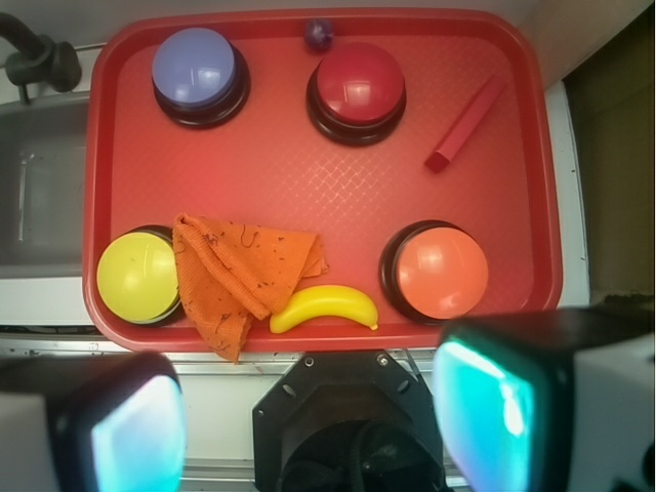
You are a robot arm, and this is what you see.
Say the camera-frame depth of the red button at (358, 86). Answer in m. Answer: 0.270 m
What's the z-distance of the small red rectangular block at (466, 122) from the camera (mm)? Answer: 280 mm
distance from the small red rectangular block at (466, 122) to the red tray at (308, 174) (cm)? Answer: 14.2 cm
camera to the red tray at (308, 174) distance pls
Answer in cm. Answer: 30.0 cm
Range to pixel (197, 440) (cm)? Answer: 28.2 cm
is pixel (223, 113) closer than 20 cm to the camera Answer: No
